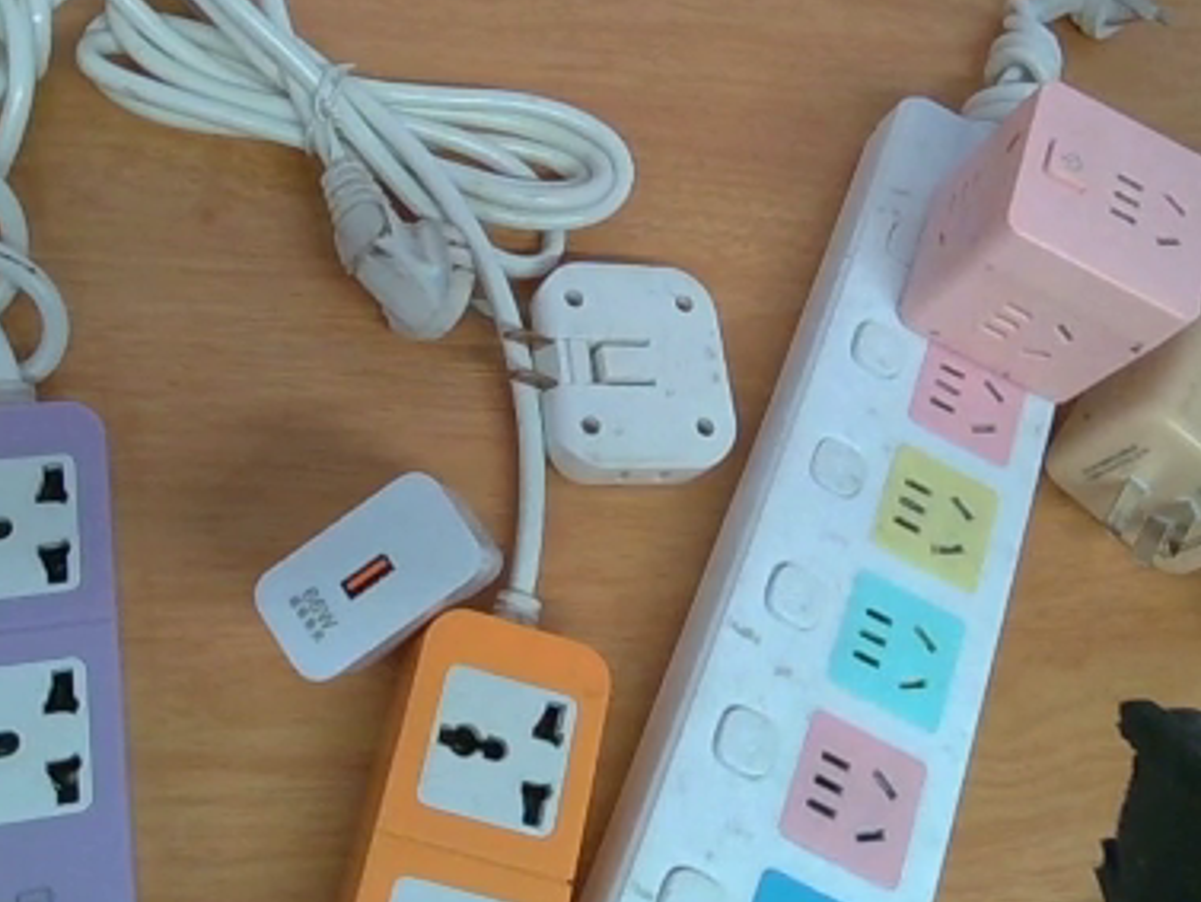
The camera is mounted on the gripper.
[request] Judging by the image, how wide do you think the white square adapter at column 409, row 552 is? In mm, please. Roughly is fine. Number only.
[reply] 30
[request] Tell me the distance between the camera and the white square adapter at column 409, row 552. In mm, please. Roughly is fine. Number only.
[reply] 285
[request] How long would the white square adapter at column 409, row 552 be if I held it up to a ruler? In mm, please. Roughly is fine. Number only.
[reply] 52
